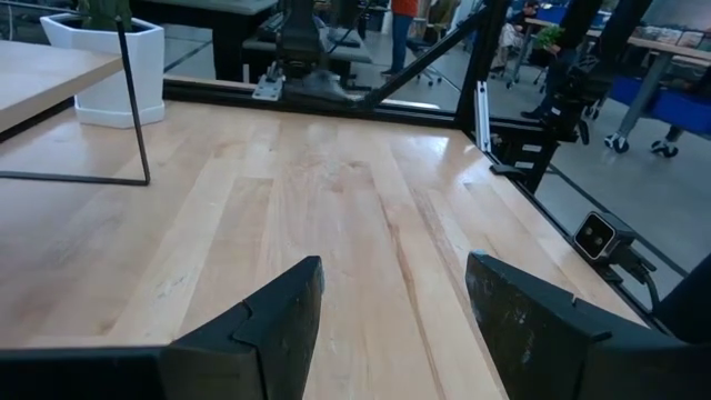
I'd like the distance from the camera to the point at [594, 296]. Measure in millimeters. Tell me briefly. The z-distance from the camera to the point at [594, 296] is 378 millimeters.
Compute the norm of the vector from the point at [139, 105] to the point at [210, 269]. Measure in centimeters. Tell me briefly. The distance from the point at [139, 105] to the point at [210, 269] is 36.7 centimeters.
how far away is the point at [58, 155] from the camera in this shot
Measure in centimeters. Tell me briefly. From the lens, the point at [58, 155] is about 45.7 centimeters away.
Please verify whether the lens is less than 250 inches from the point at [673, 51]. yes
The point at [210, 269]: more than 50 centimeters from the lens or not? no
